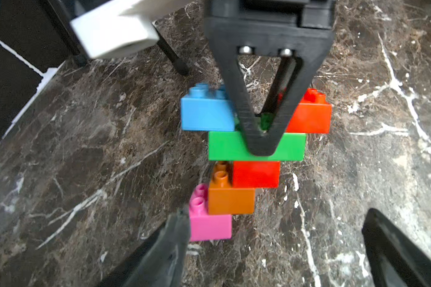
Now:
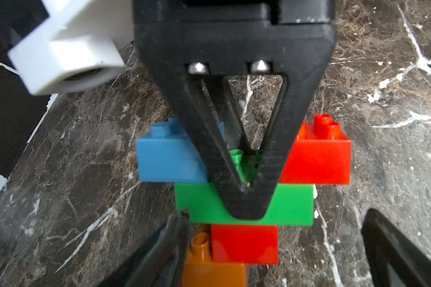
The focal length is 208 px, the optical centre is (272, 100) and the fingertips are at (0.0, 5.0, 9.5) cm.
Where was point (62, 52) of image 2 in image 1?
[124, 25]
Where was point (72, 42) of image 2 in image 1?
[130, 18]
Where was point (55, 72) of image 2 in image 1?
[119, 41]
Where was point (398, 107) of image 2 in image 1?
[372, 118]
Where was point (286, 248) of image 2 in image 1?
[268, 232]
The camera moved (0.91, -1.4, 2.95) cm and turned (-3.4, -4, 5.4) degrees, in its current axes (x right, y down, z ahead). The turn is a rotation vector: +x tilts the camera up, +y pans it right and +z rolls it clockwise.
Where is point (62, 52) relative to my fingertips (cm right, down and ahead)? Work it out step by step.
Same point in image 1: (124, 25)
Lens distortion: small
Without the rotation = (124, 25) rotated by (3.4, 4, -5.4) degrees = (135, 28)
Disparity in x = 135 - 62 = 73 px
Pixels from centre = 135 - 272 = -137 px
Depth = (focal length × move right - pixels from centre × move ahead) / disparity = (208 × 0.91 - (-137) × 2.95) / 73 = (189.28 - (-404.15)) / 73 = 593.43 / 73 = 8.1 cm
Right of the camera = (x - centre x) × depth / focal length = (62 - 272) × 8.1 / 208 = -8.2 cm
Down from the camera = (y - centre y) × depth / focal length = (52 - 100) × 8.1 / 208 = -1.9 cm
Offset = (right, down, depth) - fingertips = (-8.2, -1.9, 8.1) - (0.0, 5.0, 9.5) = (-8.2, -6.9, -1.4) cm
Would the fingertips close on that exact spot? no
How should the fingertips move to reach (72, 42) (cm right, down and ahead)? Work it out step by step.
Same point in image 1: (130, 18)
Lens distortion: small
Without the rotation = (130, 18) rotated by (3.4, 4, -5.4) degrees = (140, 20)
Disparity in x = 140 - 72 = 68 px
Pixels from centre = 140 - 272 = -132 px
Depth = (focal length × move right - pixels from centre × move ahead) / disparity = (208 × 0.91 - (-132) × 2.95) / 68 = (189.28 - (-389.4)) / 68 = 578.68 / 68 = 8.5 cm
Right of the camera ≈ -8.2 cm
Down from the camera ≈ -2.2 cm
Offset = (right, down, depth) - fingertips = (-8.2, -2.2, 8.5) - (0.0, 5.0, 9.5) = (-8.2, -7.2, -1.0) cm
Would the fingertips close on that exact spot? no
